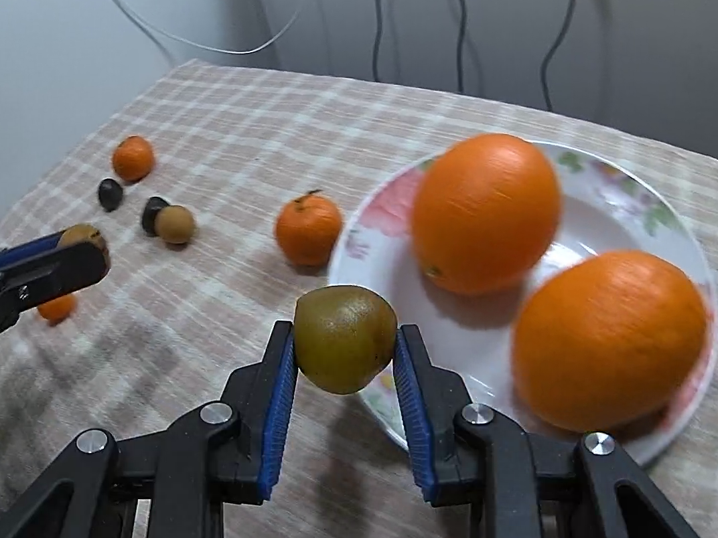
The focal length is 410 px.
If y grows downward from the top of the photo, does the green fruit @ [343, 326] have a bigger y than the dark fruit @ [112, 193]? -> yes
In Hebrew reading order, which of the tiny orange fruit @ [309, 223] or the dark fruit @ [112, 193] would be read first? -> the tiny orange fruit
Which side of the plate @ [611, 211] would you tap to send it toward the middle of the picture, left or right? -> right
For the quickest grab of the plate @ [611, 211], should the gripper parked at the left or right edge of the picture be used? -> right
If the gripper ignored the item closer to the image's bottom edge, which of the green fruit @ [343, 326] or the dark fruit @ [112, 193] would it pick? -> the dark fruit
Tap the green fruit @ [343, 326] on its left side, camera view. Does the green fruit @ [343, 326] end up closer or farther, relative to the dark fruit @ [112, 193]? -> farther
